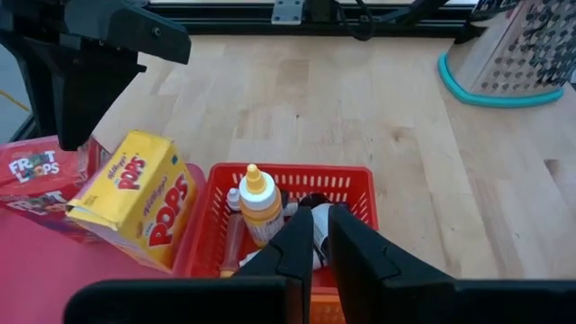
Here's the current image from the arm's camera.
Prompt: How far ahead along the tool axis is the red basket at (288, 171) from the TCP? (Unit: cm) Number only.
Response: 16.6

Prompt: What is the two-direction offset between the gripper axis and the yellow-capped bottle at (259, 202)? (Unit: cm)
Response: 3.4 left and 4.6 down

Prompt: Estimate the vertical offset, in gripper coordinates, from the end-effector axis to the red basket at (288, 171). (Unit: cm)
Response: 4.6 down

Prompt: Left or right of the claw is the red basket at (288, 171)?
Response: left

